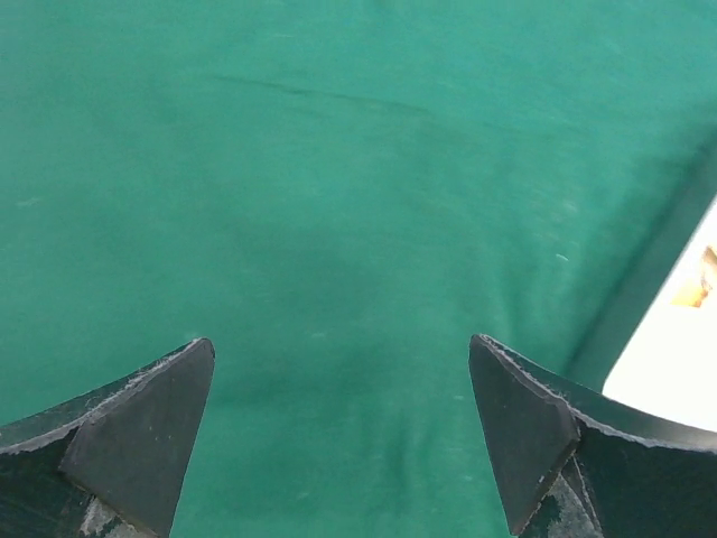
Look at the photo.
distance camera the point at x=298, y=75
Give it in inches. It's roughly 9.0 inches from the lens.
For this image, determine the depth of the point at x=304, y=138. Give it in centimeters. Looks like 22.7 centimeters.
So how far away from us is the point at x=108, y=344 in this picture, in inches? The point at x=108, y=344 sits about 7.9 inches away.
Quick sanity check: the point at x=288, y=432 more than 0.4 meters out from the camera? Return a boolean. false
